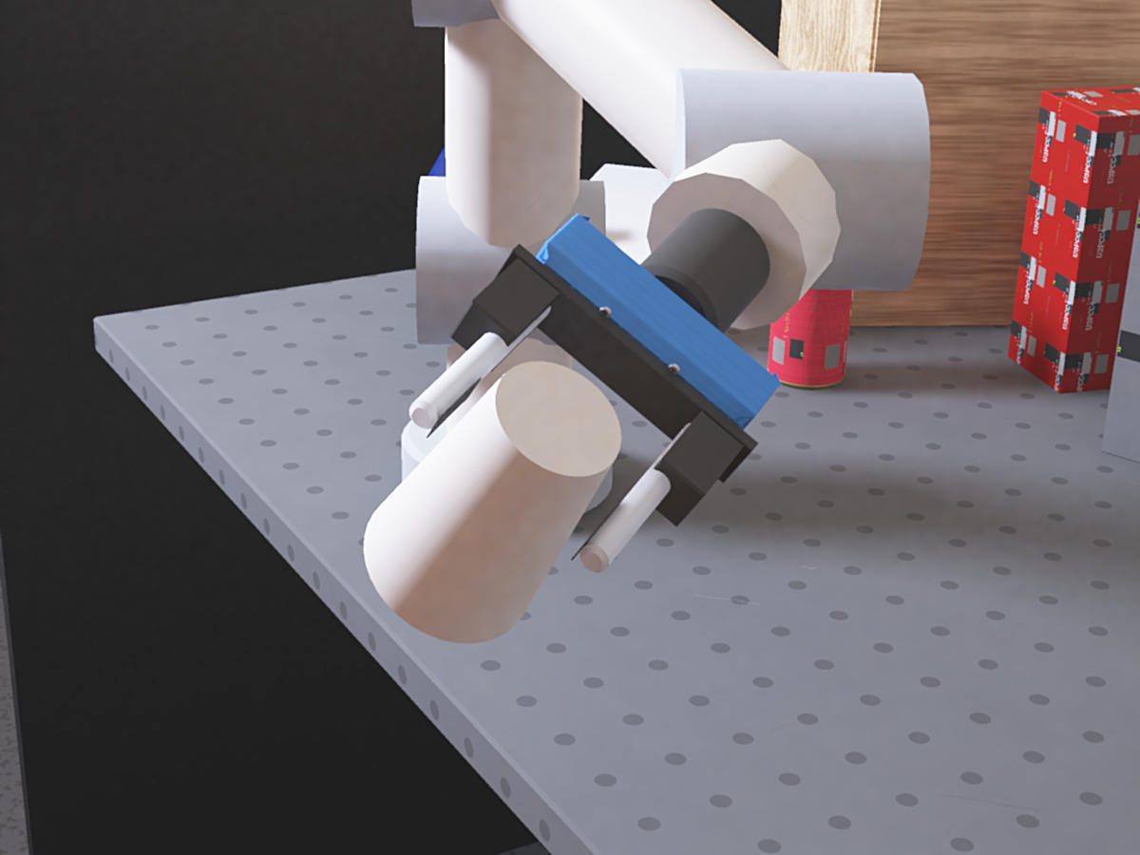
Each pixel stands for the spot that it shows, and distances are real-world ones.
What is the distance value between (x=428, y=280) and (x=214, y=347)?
343 mm

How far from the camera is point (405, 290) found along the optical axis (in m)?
1.464

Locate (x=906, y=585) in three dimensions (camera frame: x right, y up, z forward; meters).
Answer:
(0.185, -0.087, 1.048)

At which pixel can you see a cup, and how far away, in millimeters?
(493, 504), 638 millimeters

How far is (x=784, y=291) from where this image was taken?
799 mm

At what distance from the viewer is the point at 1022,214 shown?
1.391m

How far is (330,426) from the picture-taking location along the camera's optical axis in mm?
1224

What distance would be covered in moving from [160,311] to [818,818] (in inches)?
29.20

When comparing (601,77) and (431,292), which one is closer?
(601,77)

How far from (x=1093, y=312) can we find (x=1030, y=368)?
70 mm

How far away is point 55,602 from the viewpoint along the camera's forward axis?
72.44 inches

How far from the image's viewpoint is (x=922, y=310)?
141.4 centimetres

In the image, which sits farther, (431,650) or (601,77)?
(431,650)

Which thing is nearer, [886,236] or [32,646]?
[886,236]

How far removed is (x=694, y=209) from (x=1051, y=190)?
22.42 inches

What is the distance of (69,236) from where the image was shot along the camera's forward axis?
67.45 inches

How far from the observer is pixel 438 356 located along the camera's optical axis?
52.73 inches

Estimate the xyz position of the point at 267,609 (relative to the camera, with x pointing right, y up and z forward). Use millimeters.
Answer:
(-311, -187, 1963)
